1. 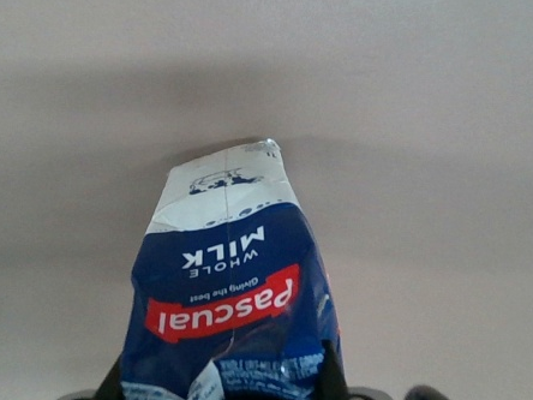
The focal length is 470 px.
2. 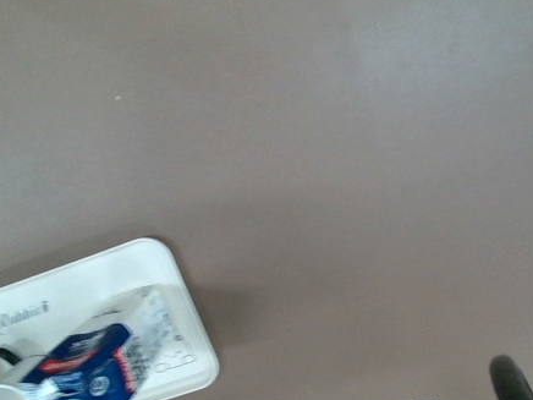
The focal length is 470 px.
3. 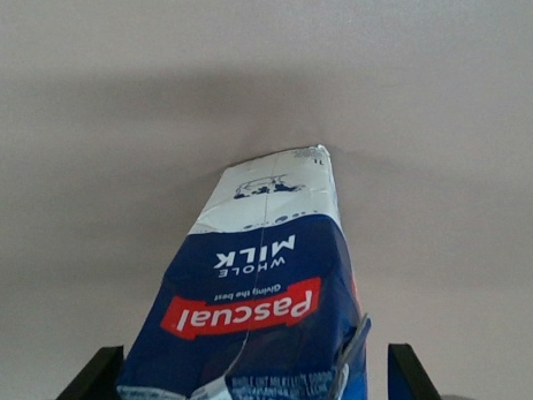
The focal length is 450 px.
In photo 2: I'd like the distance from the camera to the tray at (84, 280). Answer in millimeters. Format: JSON {"result_mm": 636}
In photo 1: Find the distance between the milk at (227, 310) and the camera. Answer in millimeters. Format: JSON {"result_mm": 150}
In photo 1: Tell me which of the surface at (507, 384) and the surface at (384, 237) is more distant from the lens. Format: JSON {"result": "surface at (507, 384)"}
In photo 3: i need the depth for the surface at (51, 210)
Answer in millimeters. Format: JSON {"result_mm": 334}
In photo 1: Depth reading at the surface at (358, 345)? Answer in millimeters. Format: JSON {"result_mm": 410}
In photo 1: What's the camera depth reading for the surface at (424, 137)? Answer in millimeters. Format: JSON {"result_mm": 339}
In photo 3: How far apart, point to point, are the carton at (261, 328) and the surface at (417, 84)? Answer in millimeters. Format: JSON {"result_mm": 209}
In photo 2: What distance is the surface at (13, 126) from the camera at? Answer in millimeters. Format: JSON {"result_mm": 618}
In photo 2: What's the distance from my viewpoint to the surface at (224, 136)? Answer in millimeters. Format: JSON {"result_mm": 590}
